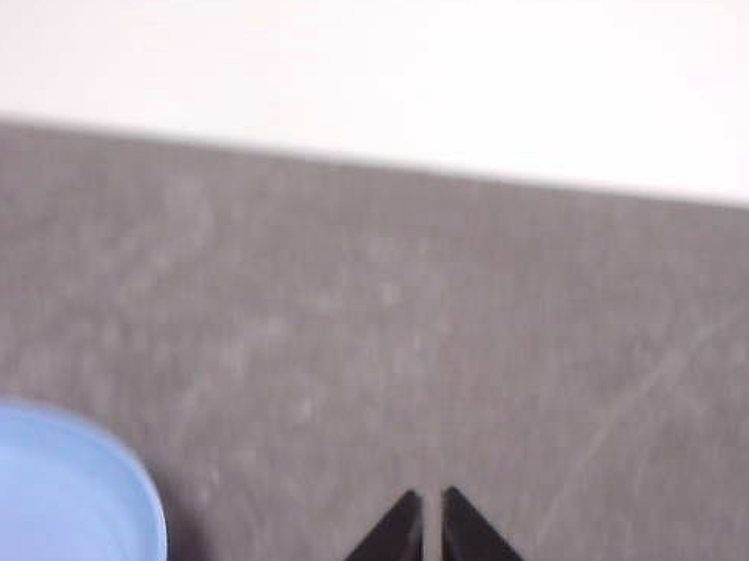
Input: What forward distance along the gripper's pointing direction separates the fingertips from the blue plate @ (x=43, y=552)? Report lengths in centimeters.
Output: Approximately 10.9cm
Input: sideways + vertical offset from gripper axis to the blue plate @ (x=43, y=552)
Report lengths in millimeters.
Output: 142mm left / 92mm down
